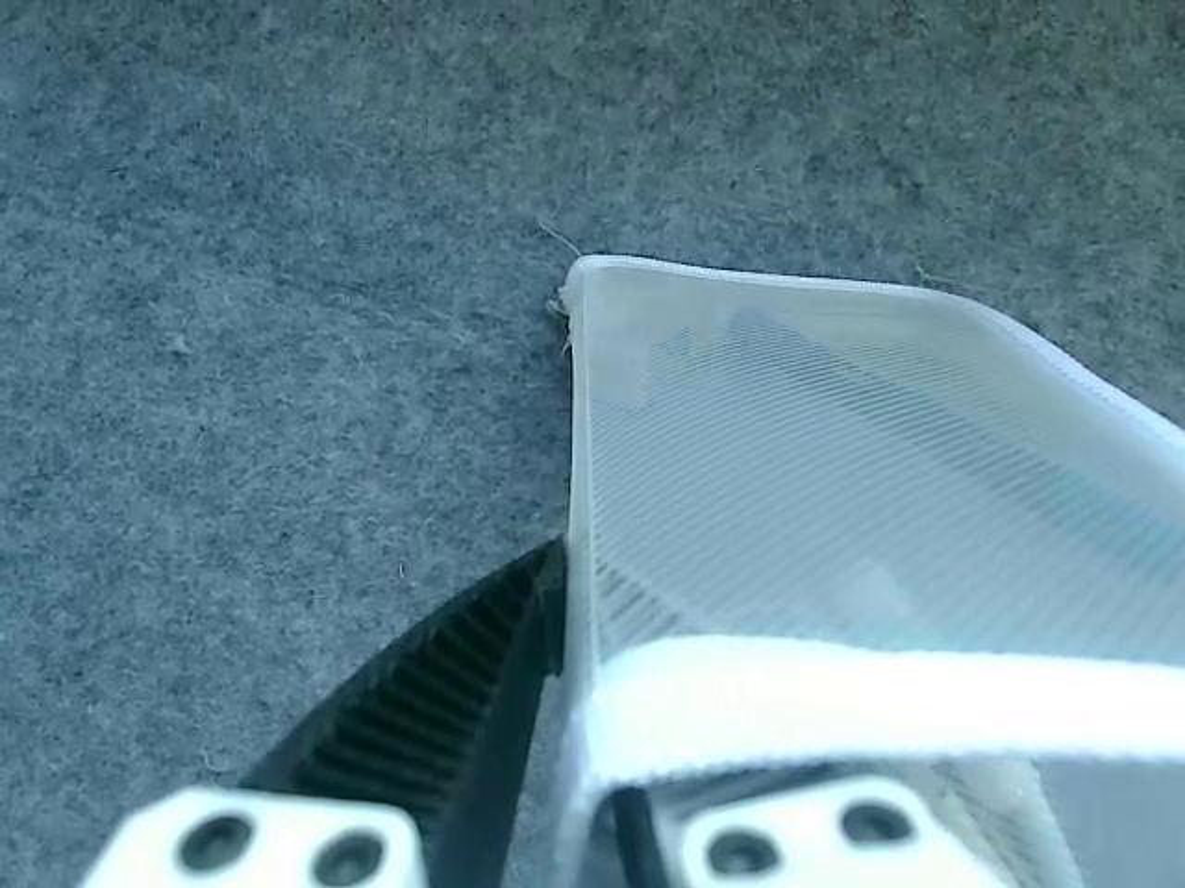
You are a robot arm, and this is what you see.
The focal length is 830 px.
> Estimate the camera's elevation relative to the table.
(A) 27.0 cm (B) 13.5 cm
A
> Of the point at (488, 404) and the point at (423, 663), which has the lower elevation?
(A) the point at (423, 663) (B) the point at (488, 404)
B
